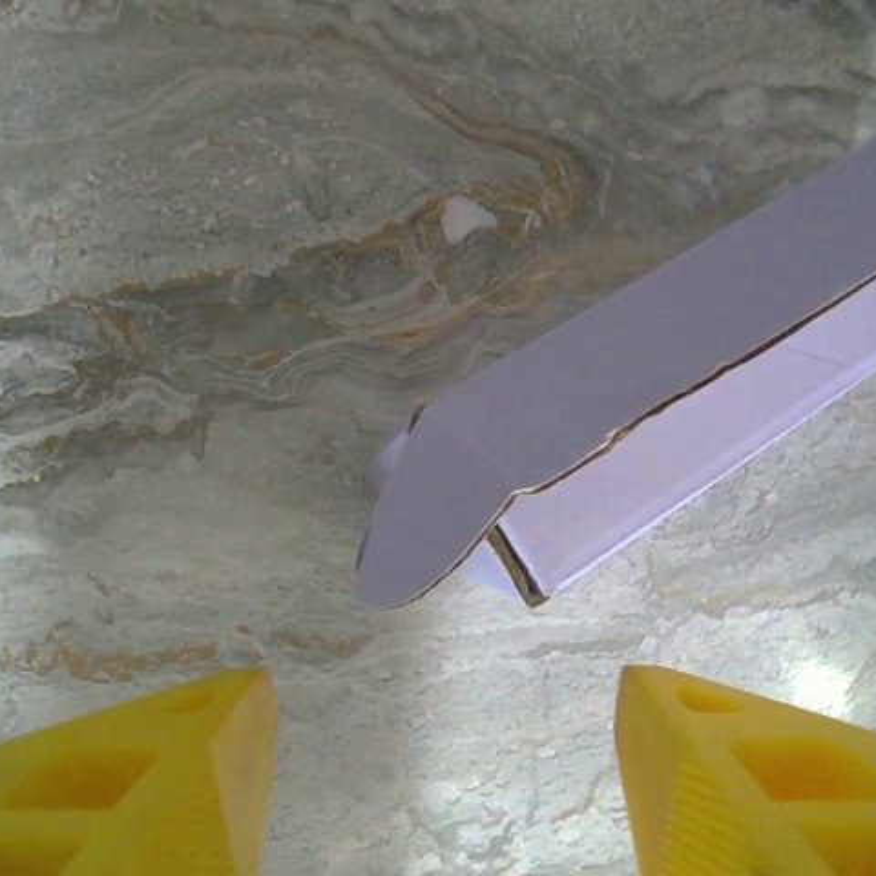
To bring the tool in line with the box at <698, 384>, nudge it right.
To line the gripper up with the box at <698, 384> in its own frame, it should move 47 mm right and 24 mm up.
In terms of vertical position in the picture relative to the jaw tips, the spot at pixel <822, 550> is further up.
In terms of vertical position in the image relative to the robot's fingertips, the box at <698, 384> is further up.
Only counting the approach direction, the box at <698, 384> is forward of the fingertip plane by 55 mm.
